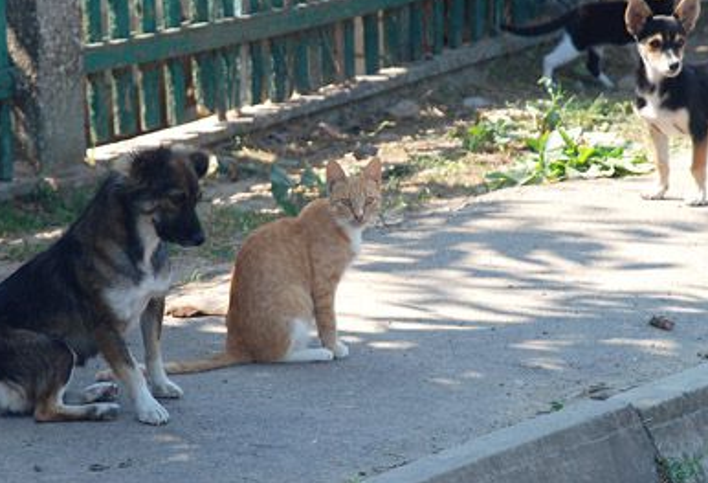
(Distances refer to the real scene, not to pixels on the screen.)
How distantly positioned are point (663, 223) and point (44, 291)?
5.99 meters

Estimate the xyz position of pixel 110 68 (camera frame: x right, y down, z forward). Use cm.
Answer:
(-136, -96, 2092)

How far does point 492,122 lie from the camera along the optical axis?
2337 centimetres

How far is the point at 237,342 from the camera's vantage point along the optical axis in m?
13.6

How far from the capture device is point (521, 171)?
66.5ft

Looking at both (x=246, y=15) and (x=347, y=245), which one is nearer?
(x=347, y=245)

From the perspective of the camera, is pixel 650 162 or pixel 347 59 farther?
pixel 347 59

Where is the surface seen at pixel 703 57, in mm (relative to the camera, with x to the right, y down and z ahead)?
(2536, -1331, 27108)

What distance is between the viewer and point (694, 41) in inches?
1121

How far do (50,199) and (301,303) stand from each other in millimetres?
6481

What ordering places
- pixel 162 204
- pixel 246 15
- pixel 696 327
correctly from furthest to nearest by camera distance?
pixel 246 15 > pixel 696 327 > pixel 162 204

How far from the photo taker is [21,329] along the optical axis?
12102 mm

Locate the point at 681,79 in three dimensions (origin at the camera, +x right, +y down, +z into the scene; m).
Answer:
(1.59, -0.78, 18.13)

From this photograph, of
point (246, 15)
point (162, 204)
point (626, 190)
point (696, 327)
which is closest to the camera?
point (162, 204)

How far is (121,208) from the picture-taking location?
12.2 m

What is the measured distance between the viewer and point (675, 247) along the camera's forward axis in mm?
16865

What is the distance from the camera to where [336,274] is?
1363cm

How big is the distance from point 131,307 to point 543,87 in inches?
564

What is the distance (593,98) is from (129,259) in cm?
1376

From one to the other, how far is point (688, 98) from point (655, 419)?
19.9 feet

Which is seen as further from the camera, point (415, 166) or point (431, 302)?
point (415, 166)

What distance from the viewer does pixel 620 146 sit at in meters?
20.5

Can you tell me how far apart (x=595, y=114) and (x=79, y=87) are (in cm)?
422
